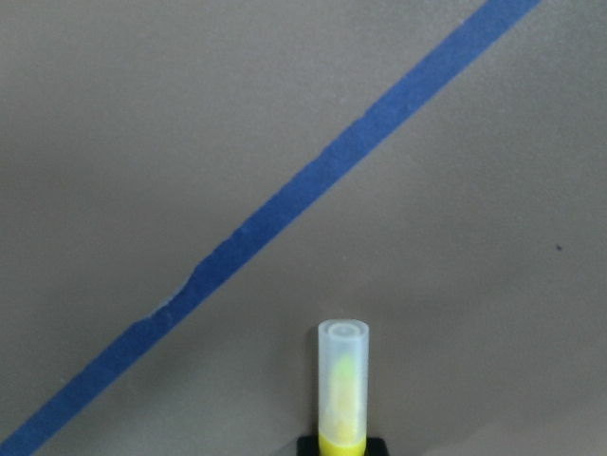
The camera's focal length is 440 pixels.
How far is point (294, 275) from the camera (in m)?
0.141
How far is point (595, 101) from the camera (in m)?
0.127
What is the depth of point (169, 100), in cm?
13.3
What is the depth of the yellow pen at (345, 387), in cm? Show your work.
Physical span ≈ 1.6 cm
Opposite edges: (318, 387), (367, 387)
Span in the image = 367 − 318 = 49 px
Distance from the camera = focal length × physical span / span in the image = 440 × 1.6 / 49 = 14.4 cm
